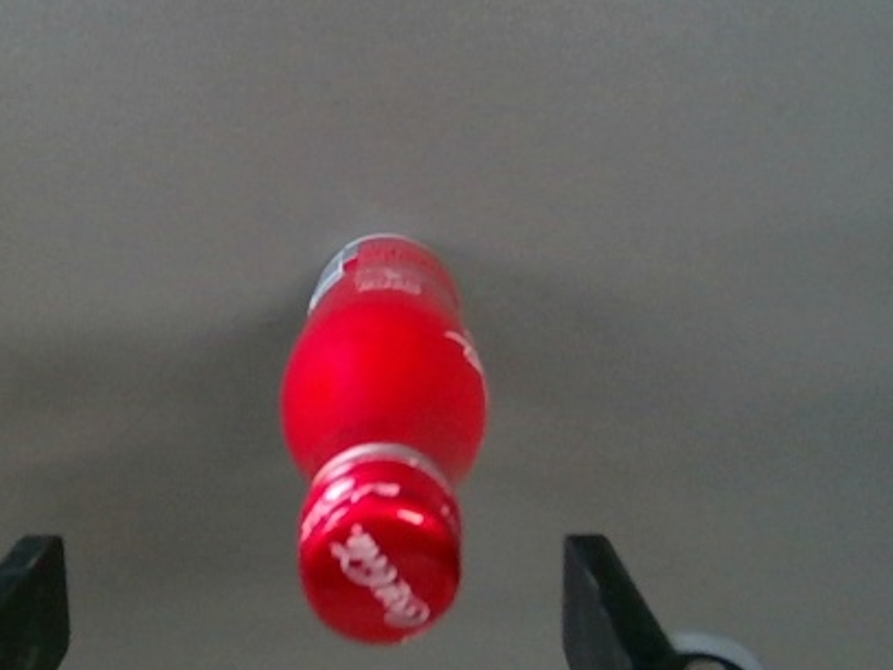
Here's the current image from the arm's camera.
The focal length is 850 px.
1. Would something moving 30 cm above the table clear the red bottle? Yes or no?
Yes.
